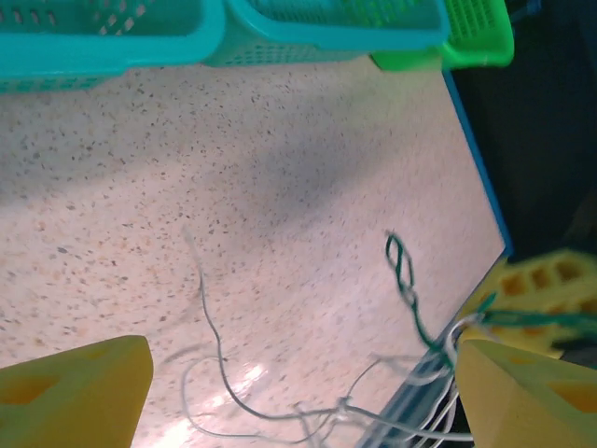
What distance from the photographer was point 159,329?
238mm

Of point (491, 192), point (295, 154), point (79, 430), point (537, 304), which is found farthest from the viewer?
point (491, 192)

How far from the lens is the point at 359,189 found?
394mm

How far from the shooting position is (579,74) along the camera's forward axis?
0.506 m

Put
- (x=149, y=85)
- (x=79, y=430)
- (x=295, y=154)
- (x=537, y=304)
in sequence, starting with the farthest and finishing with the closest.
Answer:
(x=295, y=154)
(x=149, y=85)
(x=537, y=304)
(x=79, y=430)

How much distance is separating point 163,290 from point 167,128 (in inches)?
4.64

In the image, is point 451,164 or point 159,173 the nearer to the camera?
point 159,173

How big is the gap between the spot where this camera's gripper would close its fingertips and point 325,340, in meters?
0.244

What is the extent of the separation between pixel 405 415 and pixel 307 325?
0.536ft

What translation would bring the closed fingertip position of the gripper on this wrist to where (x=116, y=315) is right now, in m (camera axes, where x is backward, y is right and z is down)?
(-0.131, -0.115, 0.023)

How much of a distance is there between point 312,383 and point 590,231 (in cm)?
22.8

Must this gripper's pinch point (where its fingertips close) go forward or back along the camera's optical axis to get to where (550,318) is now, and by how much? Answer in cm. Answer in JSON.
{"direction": "forward", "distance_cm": 6.1}

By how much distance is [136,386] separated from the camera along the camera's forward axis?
87 millimetres

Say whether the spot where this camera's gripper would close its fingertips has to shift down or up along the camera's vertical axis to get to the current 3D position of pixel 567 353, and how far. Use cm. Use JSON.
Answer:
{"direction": "down", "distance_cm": 1.8}

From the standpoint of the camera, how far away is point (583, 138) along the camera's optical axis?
1.729 feet

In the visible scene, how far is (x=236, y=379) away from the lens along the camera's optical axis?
10.49 inches

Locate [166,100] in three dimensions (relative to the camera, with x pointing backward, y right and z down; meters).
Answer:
(-0.271, -0.099, -0.092)

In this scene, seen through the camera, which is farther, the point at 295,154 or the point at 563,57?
the point at 563,57

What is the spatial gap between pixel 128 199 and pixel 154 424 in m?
0.145

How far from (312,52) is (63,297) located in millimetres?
262

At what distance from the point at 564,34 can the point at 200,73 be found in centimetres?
51.7

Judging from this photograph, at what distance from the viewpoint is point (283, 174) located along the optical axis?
0.330 meters

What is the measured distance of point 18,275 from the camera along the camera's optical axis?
197 mm

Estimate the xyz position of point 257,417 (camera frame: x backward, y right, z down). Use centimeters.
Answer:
(-27.1, -3.0, 14.6)

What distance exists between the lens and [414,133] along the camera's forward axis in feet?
1.606

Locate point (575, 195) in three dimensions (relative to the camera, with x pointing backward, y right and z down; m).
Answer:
(-0.558, 0.430, -0.043)

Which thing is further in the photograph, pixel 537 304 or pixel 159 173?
pixel 159 173
